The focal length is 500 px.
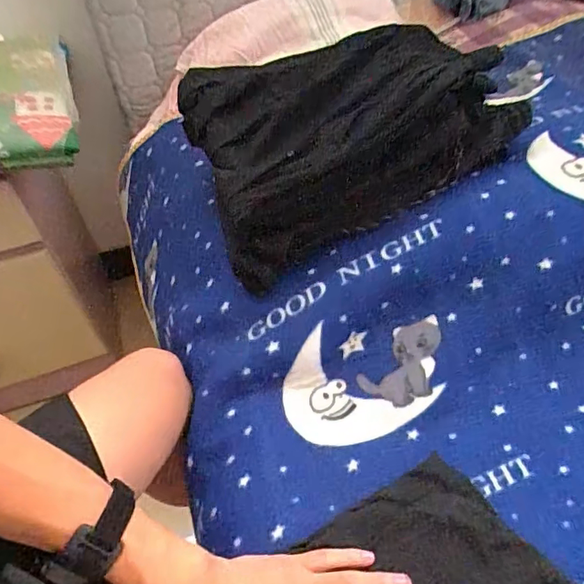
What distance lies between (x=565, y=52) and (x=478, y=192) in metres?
0.574

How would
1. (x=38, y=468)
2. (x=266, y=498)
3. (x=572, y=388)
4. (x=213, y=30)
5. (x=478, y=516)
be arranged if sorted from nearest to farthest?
1. (x=38, y=468)
2. (x=478, y=516)
3. (x=266, y=498)
4. (x=572, y=388)
5. (x=213, y=30)

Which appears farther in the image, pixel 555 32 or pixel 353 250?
pixel 555 32

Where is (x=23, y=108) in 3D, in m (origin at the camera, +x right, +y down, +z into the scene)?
(-0.441, -0.301, 0.815)

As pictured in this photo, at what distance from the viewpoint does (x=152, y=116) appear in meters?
1.085

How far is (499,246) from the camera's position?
0.556m

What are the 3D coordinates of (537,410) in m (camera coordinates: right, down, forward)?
(0.257, 0.124, 0.520)

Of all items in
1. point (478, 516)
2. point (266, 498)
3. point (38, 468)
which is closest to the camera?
point (38, 468)

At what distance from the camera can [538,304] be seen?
1.840 ft

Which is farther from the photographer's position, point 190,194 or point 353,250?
point 190,194

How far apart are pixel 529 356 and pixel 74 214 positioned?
1.272m

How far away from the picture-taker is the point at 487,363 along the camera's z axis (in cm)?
54.3

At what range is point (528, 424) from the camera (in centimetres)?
50.9

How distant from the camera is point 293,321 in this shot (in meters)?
0.554

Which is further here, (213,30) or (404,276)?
(213,30)

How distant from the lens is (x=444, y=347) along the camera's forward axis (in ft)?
1.784

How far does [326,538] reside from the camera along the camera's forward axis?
0.428m

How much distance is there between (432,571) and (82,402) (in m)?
0.356

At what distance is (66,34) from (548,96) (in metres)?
1.145

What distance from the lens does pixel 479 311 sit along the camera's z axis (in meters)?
0.555

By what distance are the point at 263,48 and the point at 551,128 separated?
55.7cm

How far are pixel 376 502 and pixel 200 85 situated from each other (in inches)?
22.35

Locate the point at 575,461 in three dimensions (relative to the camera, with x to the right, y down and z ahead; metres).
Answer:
(0.274, 0.164, 0.481)
